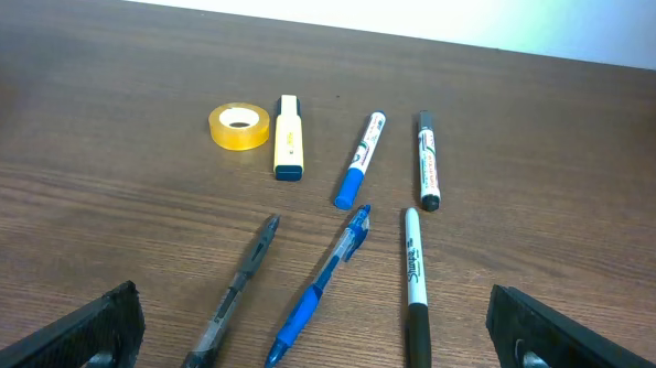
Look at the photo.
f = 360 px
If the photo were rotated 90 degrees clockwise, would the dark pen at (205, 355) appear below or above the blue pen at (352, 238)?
above

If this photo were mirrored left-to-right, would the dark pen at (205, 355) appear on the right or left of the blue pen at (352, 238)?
right

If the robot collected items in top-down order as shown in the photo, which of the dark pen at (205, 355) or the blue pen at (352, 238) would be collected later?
the dark pen

